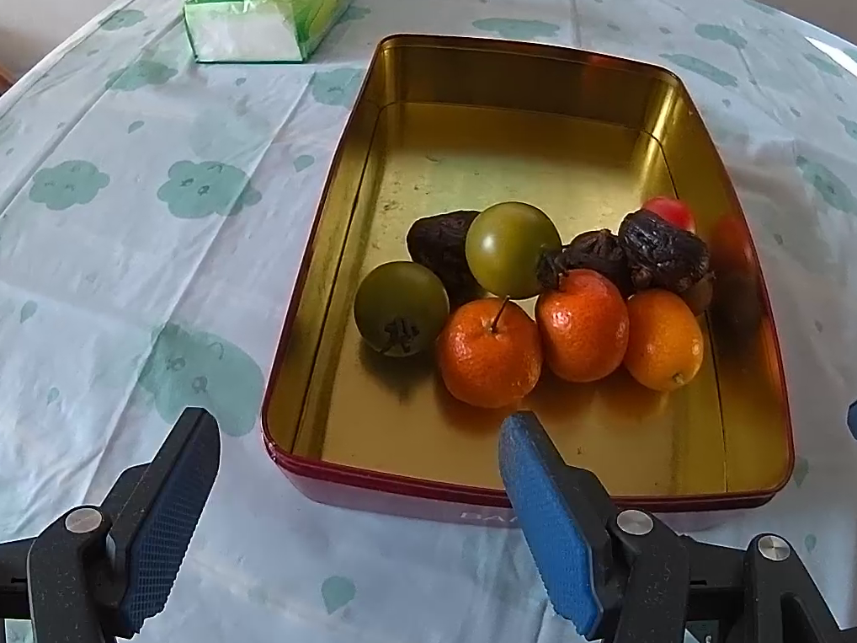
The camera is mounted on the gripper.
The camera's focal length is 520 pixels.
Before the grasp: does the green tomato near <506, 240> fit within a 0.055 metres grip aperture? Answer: yes
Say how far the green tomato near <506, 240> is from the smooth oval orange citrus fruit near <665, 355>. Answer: 0.076 metres
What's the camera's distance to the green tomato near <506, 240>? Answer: 0.172 metres
